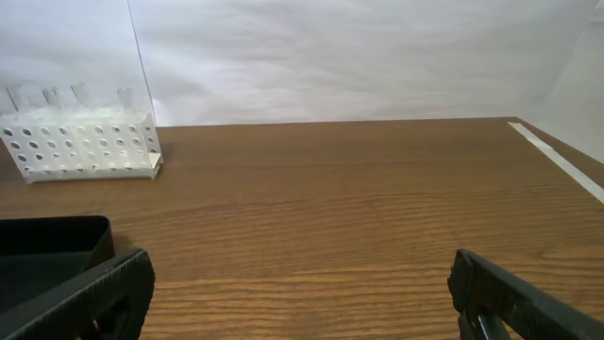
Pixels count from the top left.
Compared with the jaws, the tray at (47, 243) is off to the left.
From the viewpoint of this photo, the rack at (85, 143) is 42 centimetres away.
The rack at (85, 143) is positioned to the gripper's left.
